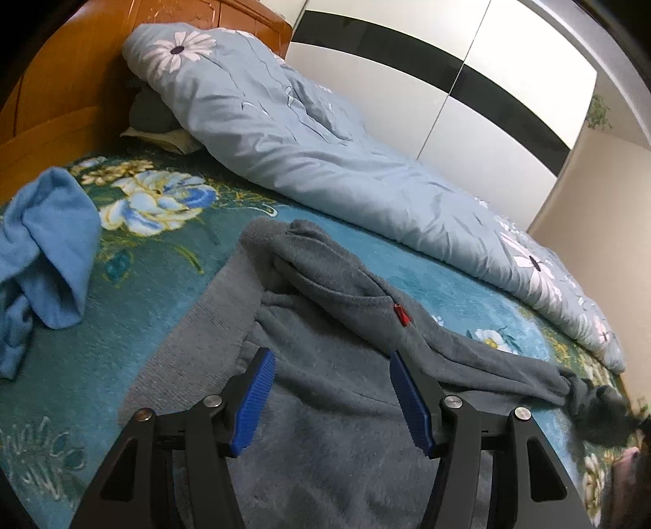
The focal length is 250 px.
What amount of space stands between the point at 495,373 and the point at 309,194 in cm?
35.1

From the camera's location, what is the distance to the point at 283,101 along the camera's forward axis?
0.458m

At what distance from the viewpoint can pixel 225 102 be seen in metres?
0.313

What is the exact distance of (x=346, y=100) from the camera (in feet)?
3.223

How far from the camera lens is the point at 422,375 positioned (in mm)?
90

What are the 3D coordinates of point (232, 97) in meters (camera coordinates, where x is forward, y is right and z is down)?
(0.320, -0.165, -0.329)

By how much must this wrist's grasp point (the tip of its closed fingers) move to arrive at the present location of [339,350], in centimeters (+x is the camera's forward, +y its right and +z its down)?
(6.0, 0.9, 1.6)

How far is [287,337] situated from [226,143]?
0.339 meters

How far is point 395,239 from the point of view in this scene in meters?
0.396

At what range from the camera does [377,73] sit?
1.068 m

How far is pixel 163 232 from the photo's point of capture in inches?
9.66

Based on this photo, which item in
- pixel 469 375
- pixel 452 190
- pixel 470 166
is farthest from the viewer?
pixel 470 166

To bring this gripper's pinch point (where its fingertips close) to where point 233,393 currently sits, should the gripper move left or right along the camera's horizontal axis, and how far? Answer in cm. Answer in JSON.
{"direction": "left", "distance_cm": 3.4}

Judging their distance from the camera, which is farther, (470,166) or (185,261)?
(470,166)

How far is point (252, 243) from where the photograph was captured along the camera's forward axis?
21.2 cm

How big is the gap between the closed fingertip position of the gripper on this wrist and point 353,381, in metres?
0.060

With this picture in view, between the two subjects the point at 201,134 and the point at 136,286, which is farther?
the point at 201,134

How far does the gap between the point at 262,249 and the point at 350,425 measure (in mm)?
157

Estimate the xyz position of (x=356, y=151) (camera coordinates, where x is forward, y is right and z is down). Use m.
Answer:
(0.525, 0.067, -0.317)

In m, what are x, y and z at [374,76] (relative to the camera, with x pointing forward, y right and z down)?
(1.086, 0.274, -1.253)

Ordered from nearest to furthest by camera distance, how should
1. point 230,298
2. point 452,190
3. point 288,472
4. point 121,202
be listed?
point 288,472, point 230,298, point 121,202, point 452,190

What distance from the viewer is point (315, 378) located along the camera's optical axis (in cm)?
16.2

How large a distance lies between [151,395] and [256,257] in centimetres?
14.2

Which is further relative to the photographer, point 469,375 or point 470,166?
point 470,166

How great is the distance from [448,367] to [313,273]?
15.6 centimetres

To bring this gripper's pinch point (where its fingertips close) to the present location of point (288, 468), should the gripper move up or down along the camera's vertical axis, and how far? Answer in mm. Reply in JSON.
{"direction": "down", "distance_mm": 72}

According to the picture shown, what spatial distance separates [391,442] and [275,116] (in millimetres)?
522
